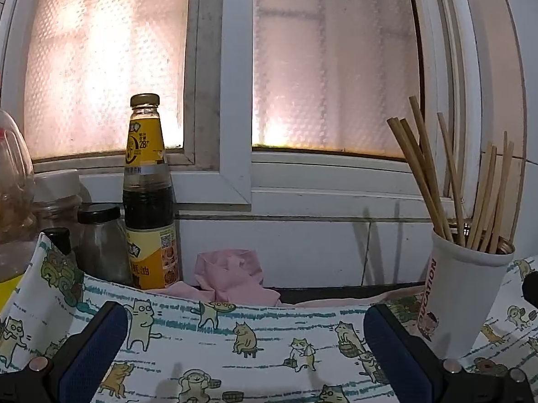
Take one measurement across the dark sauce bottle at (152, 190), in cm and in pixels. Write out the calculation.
Actual size ~ 5.6 cm
Endpoints: (122, 193), (173, 189)
Size in pixels = sqrt((173 - 122)**2 + (193 - 189)**2) = 51 px
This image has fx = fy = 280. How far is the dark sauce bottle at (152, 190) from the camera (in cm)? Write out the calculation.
Depth = focal length * actual size / size in pixels = 280 * 5.6 / 51 = 30.7 cm
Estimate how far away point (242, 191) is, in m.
0.34
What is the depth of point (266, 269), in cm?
36.0
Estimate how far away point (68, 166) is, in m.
0.36
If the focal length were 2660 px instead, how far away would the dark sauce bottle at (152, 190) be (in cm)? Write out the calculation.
Depth = focal length * actual size / size in pixels = 2660 * 5.6 / 51 = 292.1 cm
